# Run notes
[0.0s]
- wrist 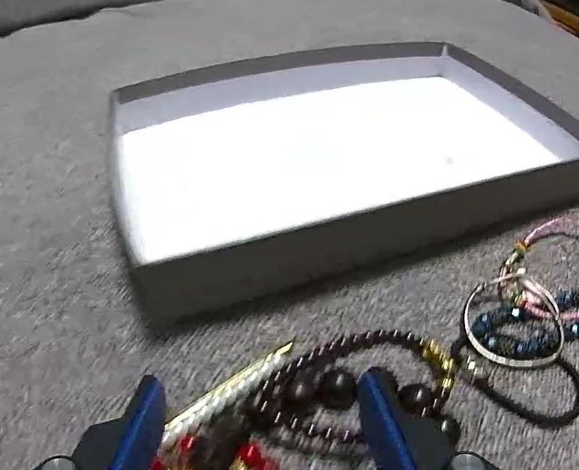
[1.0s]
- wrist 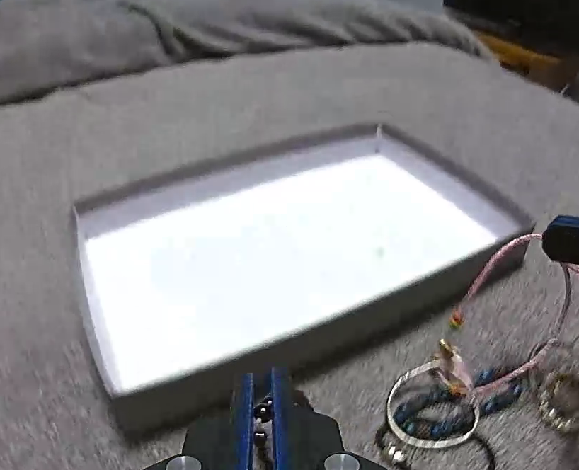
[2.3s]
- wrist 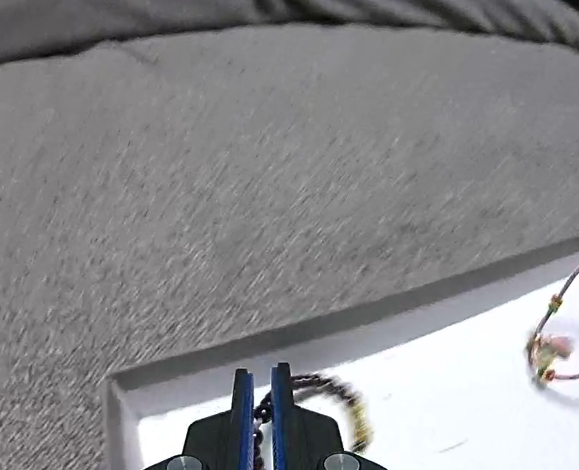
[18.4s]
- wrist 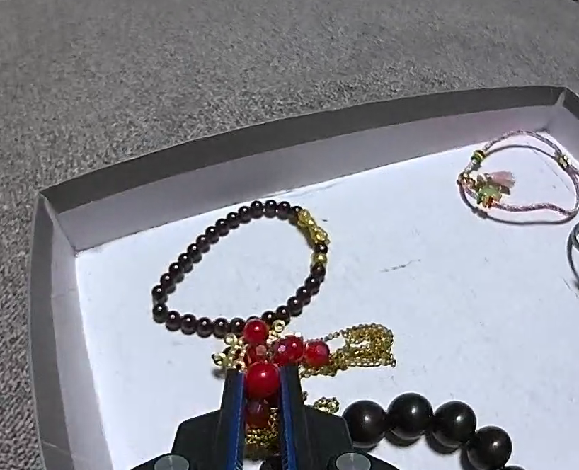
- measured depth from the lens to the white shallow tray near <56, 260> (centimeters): 14
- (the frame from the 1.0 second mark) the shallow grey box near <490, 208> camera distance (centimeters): 32
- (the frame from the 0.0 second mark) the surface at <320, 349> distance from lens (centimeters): 16
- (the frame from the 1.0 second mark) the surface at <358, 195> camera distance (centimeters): 36
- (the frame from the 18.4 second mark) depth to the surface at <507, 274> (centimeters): 17
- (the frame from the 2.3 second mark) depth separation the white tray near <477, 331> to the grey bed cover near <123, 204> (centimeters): 6
